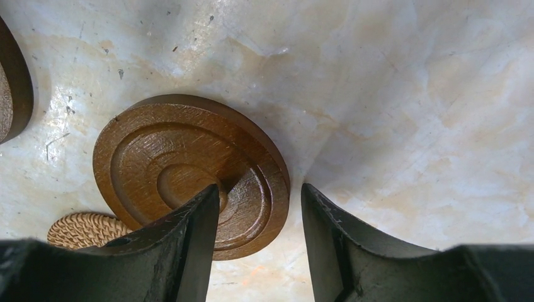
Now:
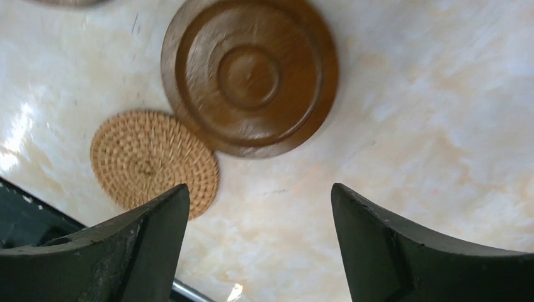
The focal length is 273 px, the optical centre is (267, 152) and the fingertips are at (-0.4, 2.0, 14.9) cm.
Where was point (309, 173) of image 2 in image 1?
[253, 271]
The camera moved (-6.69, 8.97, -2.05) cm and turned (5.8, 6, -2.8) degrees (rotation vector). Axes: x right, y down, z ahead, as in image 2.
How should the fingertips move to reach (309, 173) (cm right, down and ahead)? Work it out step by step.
Same point in image 1: (253, 271)
Lens distortion: small
Without the rotation = (253, 271) rotated by (-5.8, -6, 2.8) degrees = (216, 306)
Disparity in y = 306 - 173 = 133 px
Pixels from centre = 306 - 152 = 154 px
Depth = (focal length * move down - pixels from centre * move ahead) / disparity = (273 * 8.97 - 154 * (-2.05)) / 133 = (2448.81 - (-315.7)) / 133 = 2764.51 / 133 = 20.8 cm
Right of the camera = (x - centre x) * depth / focal length = (309 - 267) * 20.8 / 273 = 3.2 cm
Down from the camera = (y - centre y) * depth / focal length = (173 - 152) * 20.8 / 273 = 1.6 cm
Offset = (right, down, depth) - fingertips = (3.2, 1.6, 20.8) - (-0.4, 2.0, 14.9) = (3.6, -0.4, 5.9) cm
Between the fingers? no
